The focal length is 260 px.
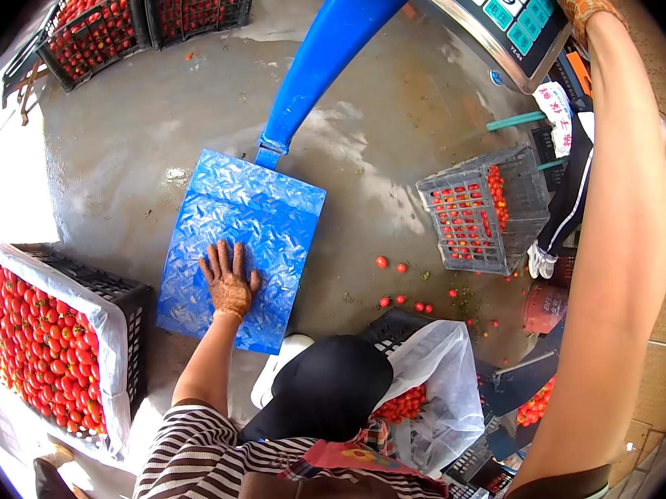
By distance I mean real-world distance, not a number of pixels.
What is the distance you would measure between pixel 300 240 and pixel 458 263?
0.555m

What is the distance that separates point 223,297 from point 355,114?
0.629 meters

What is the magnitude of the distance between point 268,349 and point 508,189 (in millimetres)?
1108

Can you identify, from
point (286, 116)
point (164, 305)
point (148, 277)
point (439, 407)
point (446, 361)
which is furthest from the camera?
point (439, 407)

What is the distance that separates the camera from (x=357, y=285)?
2.377ft

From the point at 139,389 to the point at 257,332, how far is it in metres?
0.412

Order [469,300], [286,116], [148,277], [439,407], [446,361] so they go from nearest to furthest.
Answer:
[286,116] → [148,277] → [446,361] → [439,407] → [469,300]

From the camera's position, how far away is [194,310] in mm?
468

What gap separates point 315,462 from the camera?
0.187 m

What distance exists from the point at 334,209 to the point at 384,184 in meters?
0.191

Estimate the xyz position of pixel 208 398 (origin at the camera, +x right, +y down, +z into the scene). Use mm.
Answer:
(-172, 202, 277)

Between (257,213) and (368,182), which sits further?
(368,182)

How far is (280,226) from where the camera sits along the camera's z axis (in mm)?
535

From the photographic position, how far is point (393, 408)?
739 millimetres

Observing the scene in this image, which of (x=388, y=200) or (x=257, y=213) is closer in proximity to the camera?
(x=257, y=213)

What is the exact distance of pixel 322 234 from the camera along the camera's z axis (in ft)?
2.248

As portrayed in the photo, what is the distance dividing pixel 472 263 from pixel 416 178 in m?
0.336

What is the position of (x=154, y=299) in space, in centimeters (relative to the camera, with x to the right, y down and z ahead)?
(-43.6, 11.6, 50.5)

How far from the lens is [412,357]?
0.520 meters

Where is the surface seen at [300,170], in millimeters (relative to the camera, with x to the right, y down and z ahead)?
(-88, -214, 663)

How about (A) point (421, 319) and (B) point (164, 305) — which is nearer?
(B) point (164, 305)

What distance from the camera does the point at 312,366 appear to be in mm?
355

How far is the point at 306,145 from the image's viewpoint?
654 mm
